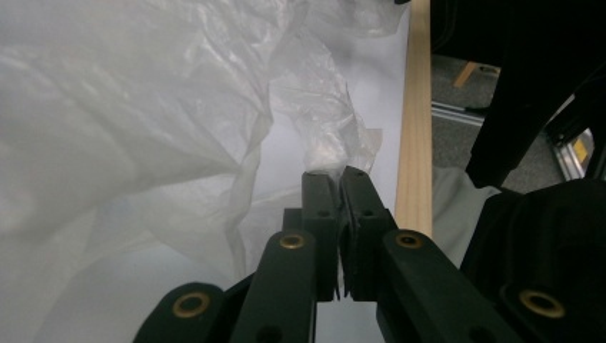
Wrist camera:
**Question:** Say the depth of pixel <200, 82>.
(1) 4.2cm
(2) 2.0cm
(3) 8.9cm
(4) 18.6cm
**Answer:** 4

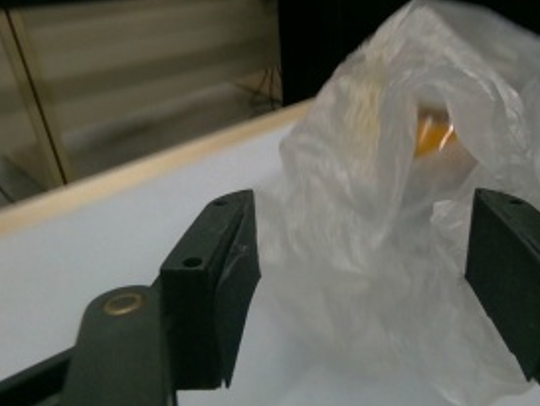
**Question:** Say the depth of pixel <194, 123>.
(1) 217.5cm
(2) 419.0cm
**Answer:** 1

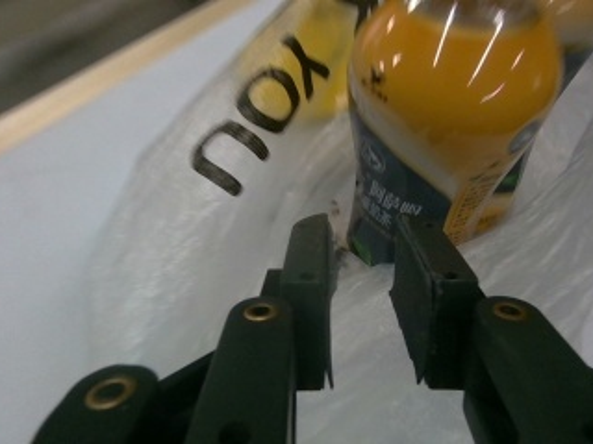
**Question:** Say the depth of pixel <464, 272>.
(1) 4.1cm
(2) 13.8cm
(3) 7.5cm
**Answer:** 3

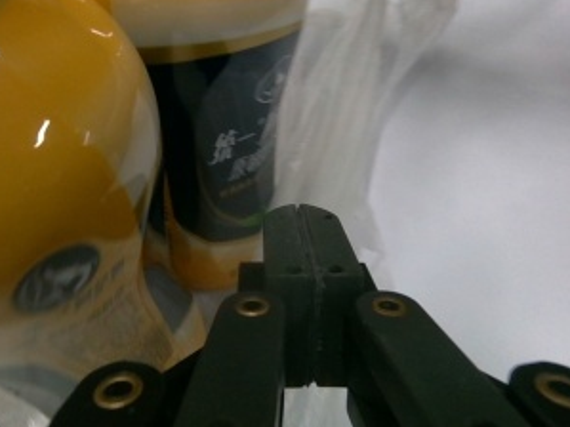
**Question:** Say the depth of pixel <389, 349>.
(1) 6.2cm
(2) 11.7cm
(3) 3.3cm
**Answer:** 1

